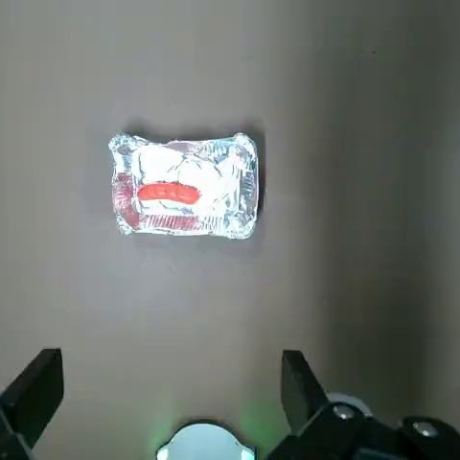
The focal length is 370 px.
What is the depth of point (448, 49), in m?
0.532
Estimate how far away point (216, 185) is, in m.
0.597
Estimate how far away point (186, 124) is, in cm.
59.0
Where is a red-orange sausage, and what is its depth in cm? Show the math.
Location: (164, 191)
Edge pixels: (138, 189), (199, 195)
Apparent size = sqrt((199 - 138)**2 + (195 - 189)**2) = 61 px
True size ~ 10.0 cm
Depth = focal length * true size / apparent size = 370 * 10.0 / 61 = 60.7 cm
